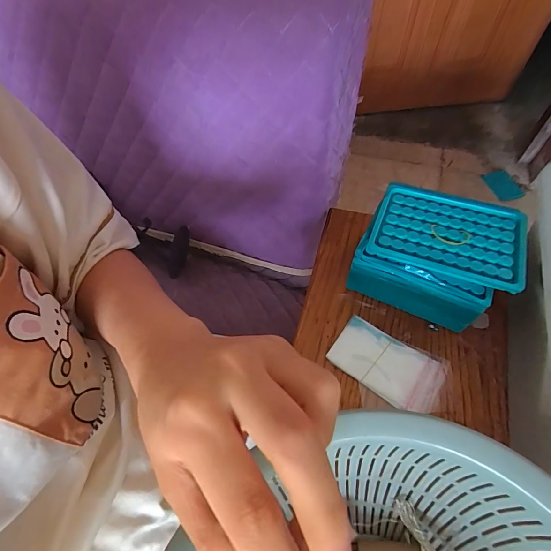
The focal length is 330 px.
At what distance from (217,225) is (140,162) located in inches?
5.19

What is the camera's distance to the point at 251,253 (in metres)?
0.522

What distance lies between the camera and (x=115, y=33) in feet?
1.145

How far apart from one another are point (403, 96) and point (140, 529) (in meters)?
1.484

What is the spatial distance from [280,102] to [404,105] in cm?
121.0

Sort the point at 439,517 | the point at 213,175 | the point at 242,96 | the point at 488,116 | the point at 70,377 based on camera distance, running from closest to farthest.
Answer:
the point at 70,377, the point at 439,517, the point at 242,96, the point at 213,175, the point at 488,116

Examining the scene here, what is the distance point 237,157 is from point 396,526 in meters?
0.398

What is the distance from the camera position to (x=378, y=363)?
343mm

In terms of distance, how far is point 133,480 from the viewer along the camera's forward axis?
0.859ft

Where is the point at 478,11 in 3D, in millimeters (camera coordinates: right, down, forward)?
(609, -794, 1026)

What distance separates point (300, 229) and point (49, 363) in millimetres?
329

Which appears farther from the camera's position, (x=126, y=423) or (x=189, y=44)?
(x=189, y=44)

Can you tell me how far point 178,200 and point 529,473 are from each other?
0.468 meters

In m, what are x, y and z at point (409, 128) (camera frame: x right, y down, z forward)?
(0.509, -0.560, 1.284)

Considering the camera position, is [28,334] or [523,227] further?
[523,227]

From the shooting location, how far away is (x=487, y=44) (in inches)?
44.51

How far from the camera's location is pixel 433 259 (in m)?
0.301

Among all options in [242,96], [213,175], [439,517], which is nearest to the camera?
[439,517]

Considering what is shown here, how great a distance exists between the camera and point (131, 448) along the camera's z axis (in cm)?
27.1

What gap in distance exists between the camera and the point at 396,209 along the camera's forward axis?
0.339m

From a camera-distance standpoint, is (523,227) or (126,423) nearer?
(126,423)

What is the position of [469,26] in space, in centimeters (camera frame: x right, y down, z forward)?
(61.1, -78.6, 107.5)

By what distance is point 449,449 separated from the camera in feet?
0.694
